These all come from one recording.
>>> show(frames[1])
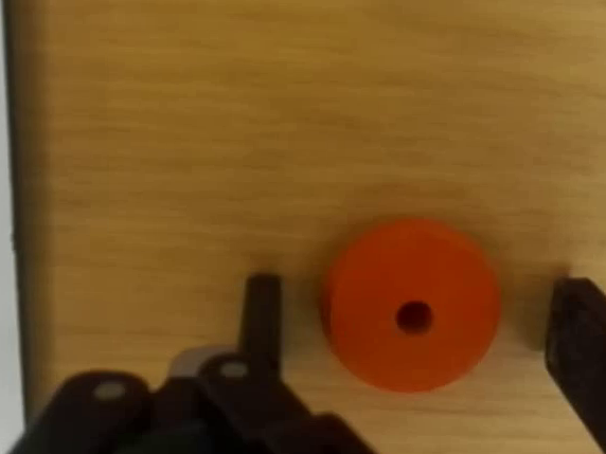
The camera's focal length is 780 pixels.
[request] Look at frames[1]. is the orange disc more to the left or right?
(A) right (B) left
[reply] A
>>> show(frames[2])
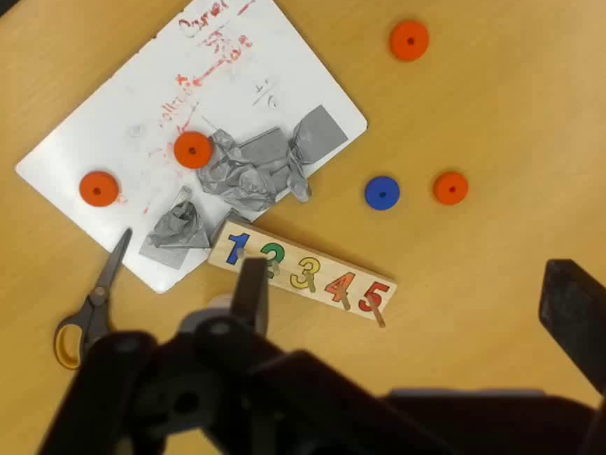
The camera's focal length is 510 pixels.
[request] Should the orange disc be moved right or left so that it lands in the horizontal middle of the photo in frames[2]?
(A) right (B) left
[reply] A
